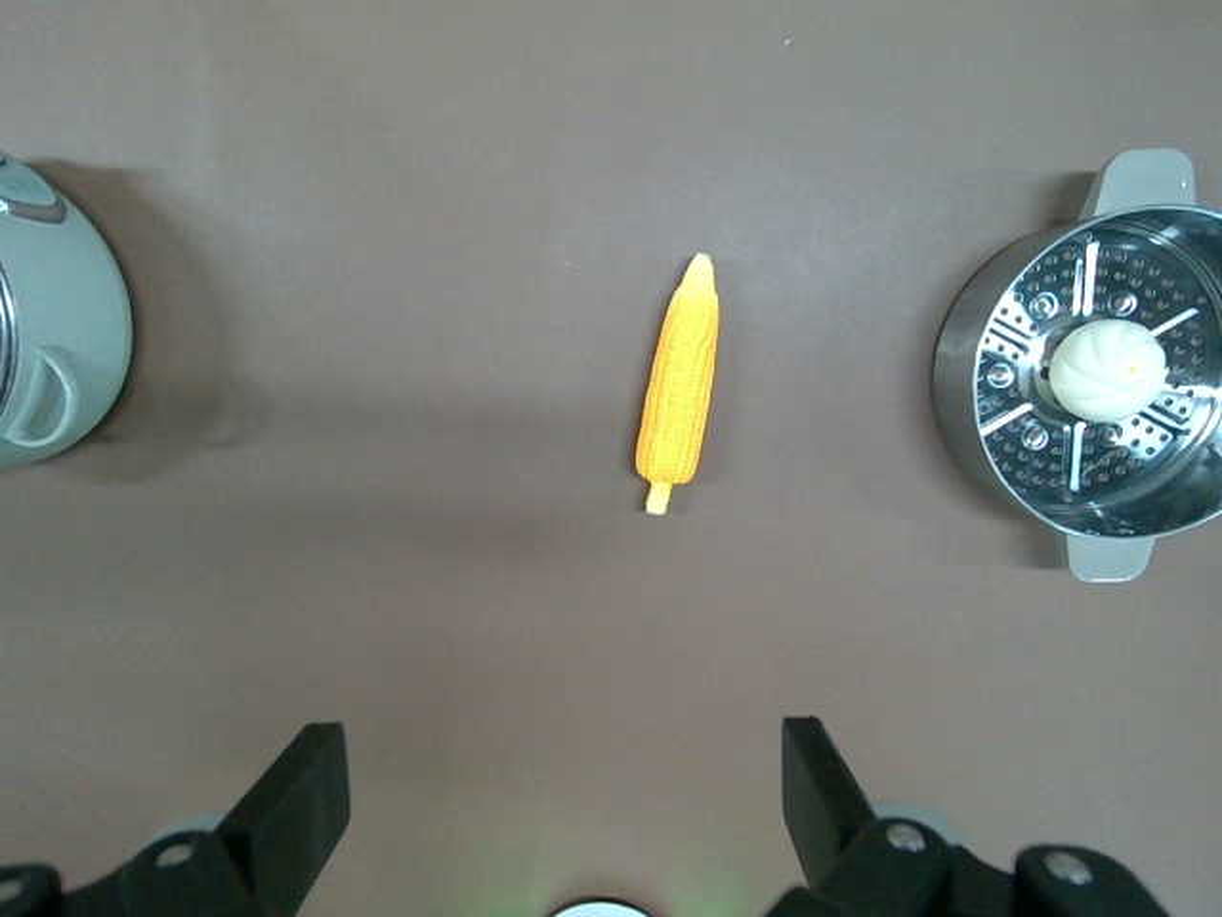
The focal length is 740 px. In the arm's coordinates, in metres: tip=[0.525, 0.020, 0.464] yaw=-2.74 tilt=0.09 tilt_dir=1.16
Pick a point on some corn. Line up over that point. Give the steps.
Corn: pixel (669, 444)
Spot straight below the gripper: (635, 433)
Offset right in the picture ≈ 0.028 m
Offset up in the picture ≈ -0.002 m
Picture right, in the arm's axes = (cos(yaw), sin(yaw)) = (cos(-2.74), sin(-2.74)) = (-0.920, -0.391)
Picture up, in the arm's axes = (-sin(yaw), cos(yaw)) = (0.391, -0.920)
Move = offset right × picture right + offset up × picture up = 0.028 × (-0.920, -0.391) + (-0.002) × (0.391, -0.920) = (-0.027, -0.009) m
Goal = tip + move = (0.525, 0.020) + (-0.027, -0.009) = (0.498, 0.011) m
Length of the move = √((-0.027)² + (-0.009)²) = 0.028 m
Lined up before the move (within 0.02 m)? 0.028 ≥ 0.02, so no
